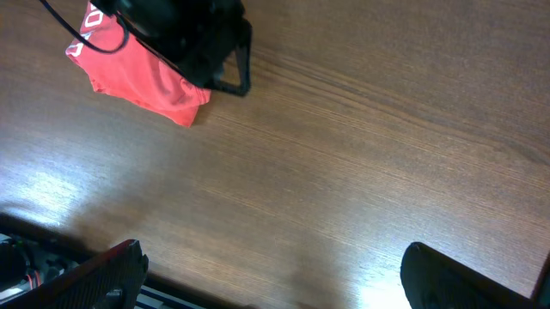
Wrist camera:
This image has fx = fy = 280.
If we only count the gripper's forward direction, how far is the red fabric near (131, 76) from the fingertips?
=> Approximately 28.0 cm.
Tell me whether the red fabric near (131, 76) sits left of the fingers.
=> yes
